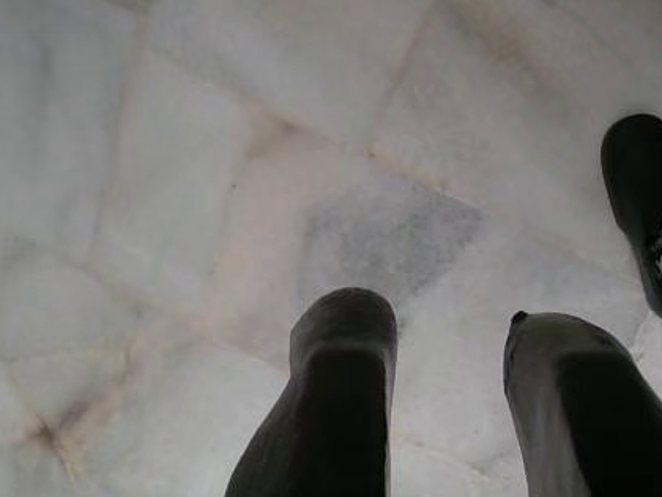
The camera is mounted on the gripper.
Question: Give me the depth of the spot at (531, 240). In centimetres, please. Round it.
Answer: 61

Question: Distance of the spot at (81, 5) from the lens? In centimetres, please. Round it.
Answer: 72

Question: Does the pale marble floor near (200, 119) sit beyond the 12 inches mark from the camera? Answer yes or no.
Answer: yes

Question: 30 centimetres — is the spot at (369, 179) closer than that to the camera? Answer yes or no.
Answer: no

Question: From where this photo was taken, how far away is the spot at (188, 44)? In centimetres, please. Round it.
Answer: 68

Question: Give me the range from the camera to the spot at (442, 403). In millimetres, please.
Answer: 653

